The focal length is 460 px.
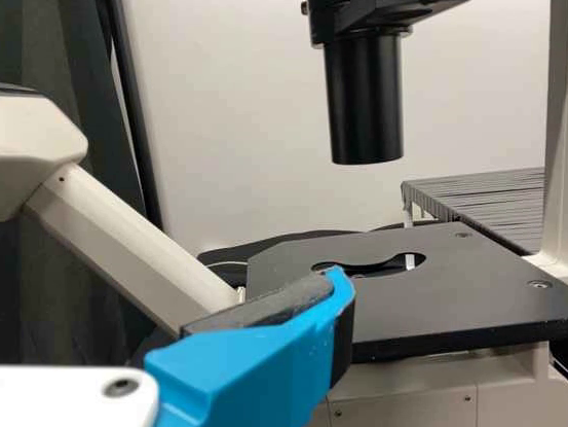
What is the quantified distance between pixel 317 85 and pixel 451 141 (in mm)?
351

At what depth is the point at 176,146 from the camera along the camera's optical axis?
115.5cm

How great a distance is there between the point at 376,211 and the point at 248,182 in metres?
0.335

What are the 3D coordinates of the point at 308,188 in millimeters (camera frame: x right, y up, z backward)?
(63, 63, -1172)

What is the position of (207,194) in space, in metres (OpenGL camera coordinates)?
(-0.194, 0.047, -1.181)

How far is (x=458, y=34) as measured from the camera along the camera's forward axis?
107.3 centimetres

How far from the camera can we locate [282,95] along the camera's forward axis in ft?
3.669

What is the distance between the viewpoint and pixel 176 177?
1.173 meters

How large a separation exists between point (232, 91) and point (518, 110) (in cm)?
68.1

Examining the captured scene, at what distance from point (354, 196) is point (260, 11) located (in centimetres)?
49.0

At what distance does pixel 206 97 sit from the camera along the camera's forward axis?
3.690 feet

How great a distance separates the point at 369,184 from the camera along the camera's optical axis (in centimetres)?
116.4

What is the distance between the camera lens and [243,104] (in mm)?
1126

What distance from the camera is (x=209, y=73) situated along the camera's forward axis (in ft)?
3.648

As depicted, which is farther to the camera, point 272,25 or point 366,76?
point 272,25

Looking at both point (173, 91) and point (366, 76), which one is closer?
point (366, 76)

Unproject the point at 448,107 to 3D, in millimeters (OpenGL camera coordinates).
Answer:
(392, 252, -1112)

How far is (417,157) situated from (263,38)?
0.467 metres

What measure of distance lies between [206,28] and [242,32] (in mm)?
84

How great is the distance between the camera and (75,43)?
3.276 ft

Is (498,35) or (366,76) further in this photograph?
(498,35)
